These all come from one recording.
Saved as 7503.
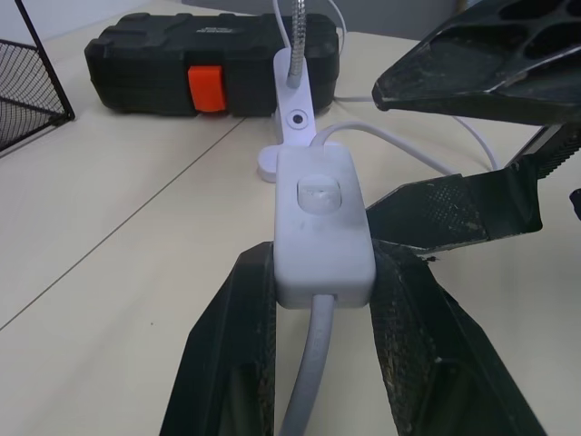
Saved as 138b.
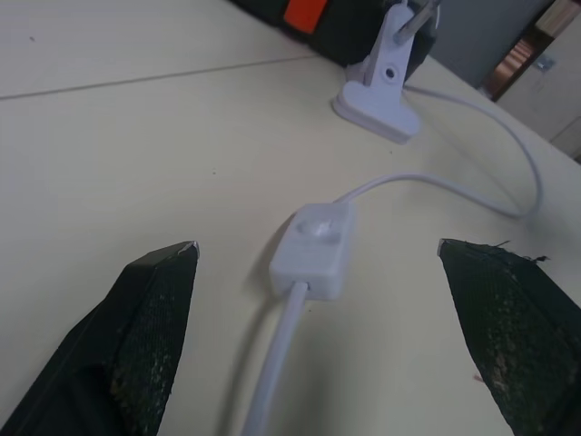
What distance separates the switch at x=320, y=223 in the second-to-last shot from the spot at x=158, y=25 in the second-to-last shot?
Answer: 369 millimeters
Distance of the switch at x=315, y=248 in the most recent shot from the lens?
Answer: 140 millimeters
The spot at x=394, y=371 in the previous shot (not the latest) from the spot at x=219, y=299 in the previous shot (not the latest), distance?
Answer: 38 millimeters
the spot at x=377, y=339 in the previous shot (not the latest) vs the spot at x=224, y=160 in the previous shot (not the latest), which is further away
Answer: the spot at x=224, y=160 in the previous shot (not the latest)
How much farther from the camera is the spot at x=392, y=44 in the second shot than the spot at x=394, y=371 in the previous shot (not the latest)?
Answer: 207 millimeters
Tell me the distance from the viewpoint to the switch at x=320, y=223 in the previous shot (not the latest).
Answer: 87 millimeters
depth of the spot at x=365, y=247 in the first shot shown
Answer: 83 millimeters
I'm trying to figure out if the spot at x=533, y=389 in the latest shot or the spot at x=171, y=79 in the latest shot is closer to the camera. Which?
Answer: the spot at x=533, y=389 in the latest shot
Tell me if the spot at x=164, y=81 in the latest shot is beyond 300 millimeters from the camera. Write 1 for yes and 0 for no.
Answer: 0
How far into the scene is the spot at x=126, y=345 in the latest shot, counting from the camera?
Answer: 61 millimeters
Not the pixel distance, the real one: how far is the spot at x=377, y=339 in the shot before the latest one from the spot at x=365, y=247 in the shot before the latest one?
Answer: 22 millimeters
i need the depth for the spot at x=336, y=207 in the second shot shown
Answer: 166 millimeters
